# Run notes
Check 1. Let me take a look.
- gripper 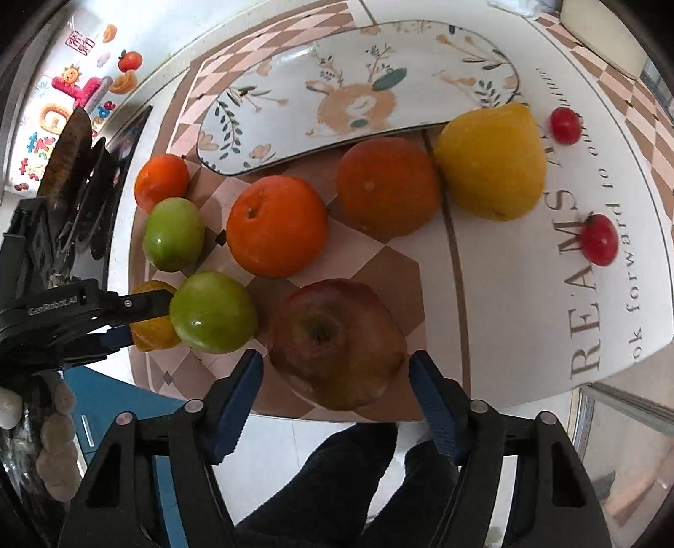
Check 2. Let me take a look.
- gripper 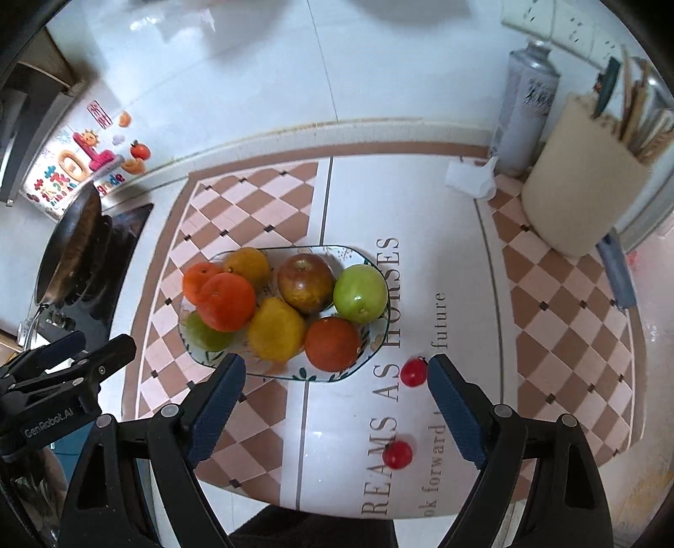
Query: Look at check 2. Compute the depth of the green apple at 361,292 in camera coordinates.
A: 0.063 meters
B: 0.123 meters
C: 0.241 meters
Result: C
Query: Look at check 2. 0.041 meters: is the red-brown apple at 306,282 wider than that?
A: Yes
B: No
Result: A
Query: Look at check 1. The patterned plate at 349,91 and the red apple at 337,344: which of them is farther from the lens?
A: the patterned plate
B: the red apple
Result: A
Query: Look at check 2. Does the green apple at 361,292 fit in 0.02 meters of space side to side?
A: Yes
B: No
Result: B
